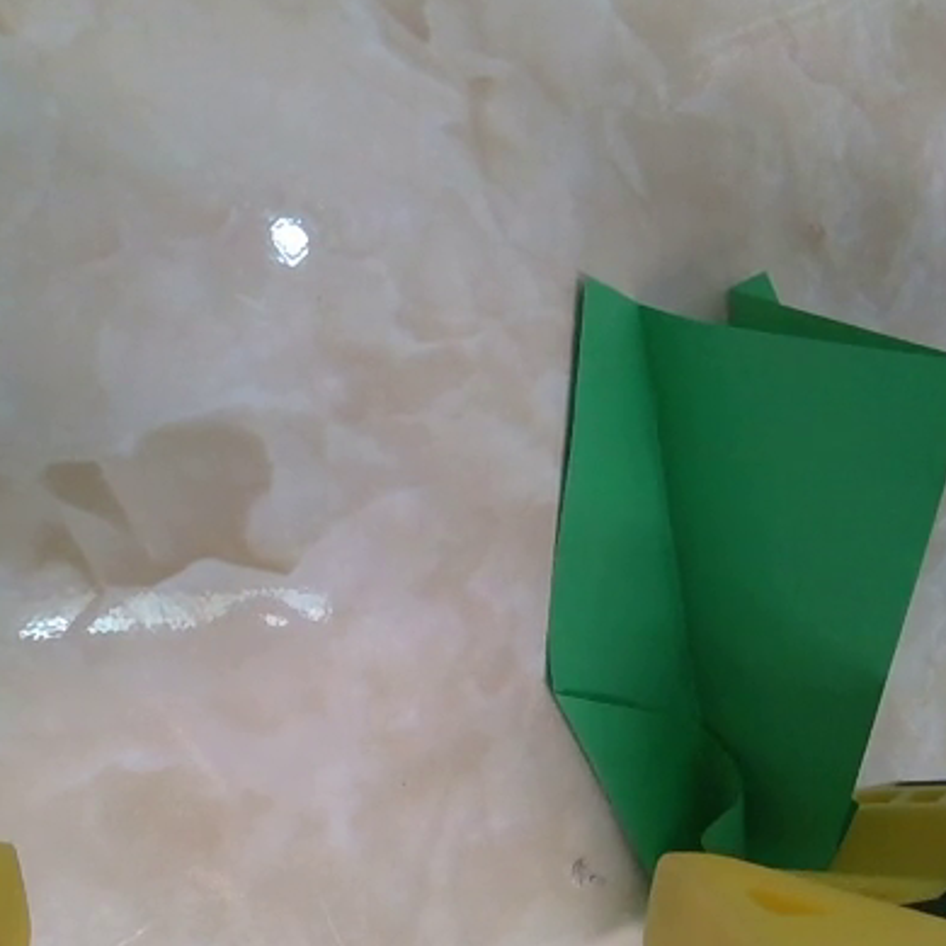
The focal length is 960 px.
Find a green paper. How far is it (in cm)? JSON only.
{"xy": [760, 466], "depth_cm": 21.2}
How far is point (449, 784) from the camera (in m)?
0.19
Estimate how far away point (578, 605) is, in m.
0.21
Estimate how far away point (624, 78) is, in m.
0.23
